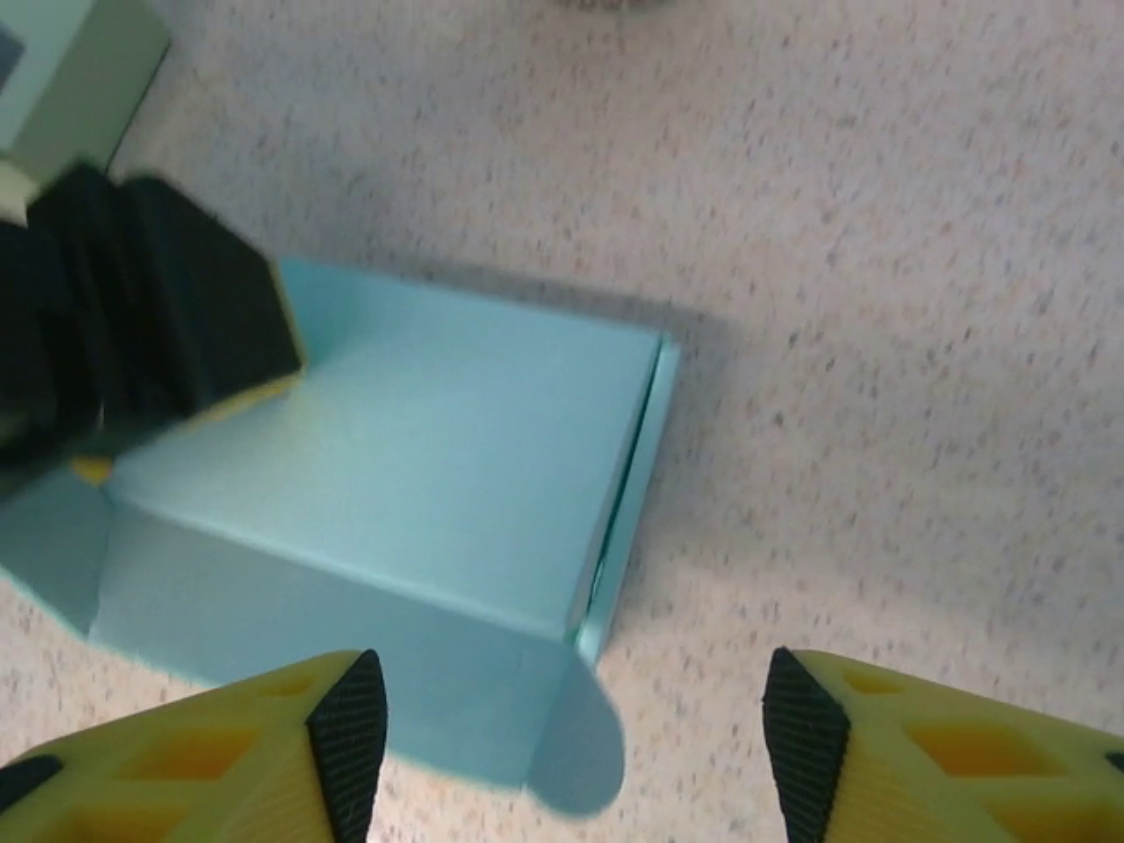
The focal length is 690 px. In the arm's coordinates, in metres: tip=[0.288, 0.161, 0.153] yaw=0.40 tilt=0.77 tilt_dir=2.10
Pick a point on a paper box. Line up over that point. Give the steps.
Paper box: pixel (404, 459)
Spot straight below the gripper: (629, 658)
Error right in the image ≈ -0.058 m
Error up in the image ≈ 0.056 m
Image right, in the arm's axes = (cos(yaw), sin(yaw)) = (cos(0.40), sin(0.40)) = (0.921, 0.389)
Image up, in the arm's axes = (-sin(yaw), cos(yaw)) = (-0.389, 0.921)
Move = error right * image right + error up * image up = -0.058 * (0.921, 0.389) + 0.056 * (-0.389, 0.921) = (-0.075, 0.029) m
Target = tip + move = (0.288, 0.161) + (-0.075, 0.029) = (0.213, 0.190) m
Distance to move = sqrt((-0.075)^2 + 0.029^2) = 0.080 m
Lined up before the move (within 0.02 m)? 0.080 >= 0.02, so no
